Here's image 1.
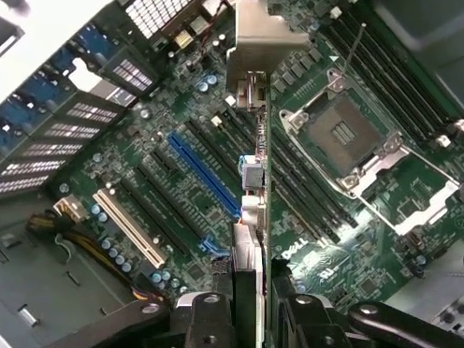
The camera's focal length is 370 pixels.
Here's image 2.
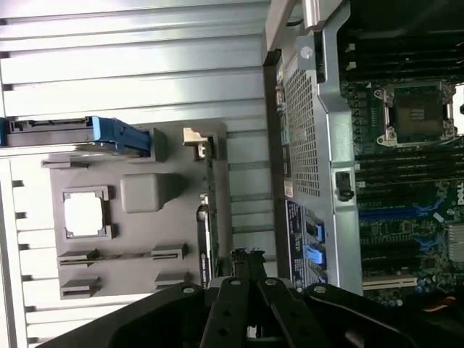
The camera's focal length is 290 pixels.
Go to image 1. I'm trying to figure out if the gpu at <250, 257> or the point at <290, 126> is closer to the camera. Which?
the gpu at <250, 257>
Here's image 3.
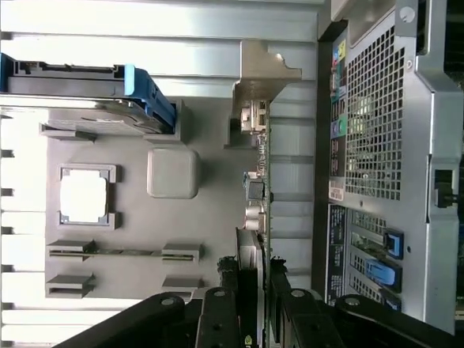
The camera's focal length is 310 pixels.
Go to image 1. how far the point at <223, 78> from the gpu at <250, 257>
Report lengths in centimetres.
21.6cm
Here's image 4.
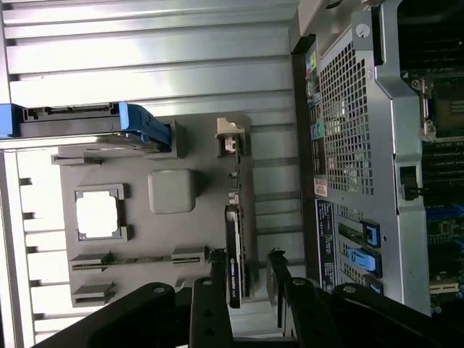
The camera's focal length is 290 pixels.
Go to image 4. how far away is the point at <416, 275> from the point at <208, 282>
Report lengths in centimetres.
13.2cm
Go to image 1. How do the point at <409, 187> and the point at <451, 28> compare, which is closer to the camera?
the point at <451, 28>
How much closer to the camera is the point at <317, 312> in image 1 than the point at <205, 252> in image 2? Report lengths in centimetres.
17.5cm
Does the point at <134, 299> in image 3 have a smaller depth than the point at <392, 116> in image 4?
no
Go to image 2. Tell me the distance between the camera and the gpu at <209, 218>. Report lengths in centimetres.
27.6cm
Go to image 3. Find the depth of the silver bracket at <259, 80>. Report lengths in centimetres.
11.8cm
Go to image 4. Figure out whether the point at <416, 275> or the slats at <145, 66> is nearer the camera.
the point at <416, 275>
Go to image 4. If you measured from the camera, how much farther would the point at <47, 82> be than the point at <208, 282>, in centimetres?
22.1cm
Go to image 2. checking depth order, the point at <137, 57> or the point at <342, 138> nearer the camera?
the point at <342, 138>
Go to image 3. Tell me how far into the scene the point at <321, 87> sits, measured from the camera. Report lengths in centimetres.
30.7cm
